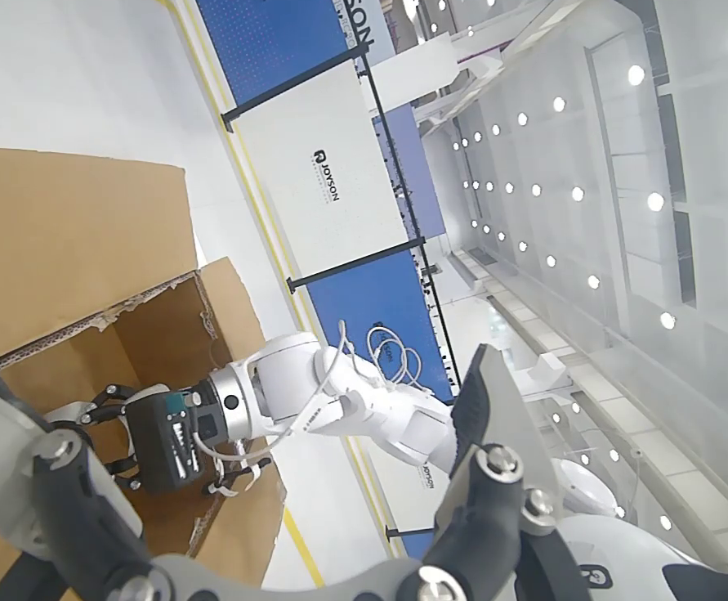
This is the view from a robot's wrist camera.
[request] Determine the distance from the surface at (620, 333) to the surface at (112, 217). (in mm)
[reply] roughly 7583 millimetres
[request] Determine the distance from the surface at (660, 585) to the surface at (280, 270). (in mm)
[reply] roughly 2998 millimetres
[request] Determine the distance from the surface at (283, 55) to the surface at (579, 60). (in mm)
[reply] roughly 4855 millimetres
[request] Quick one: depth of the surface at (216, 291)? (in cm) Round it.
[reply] roughly 50 centimetres
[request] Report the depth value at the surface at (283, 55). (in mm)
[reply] roughly 2833 millimetres
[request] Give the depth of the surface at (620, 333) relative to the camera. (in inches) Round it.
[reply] roughly 261 inches
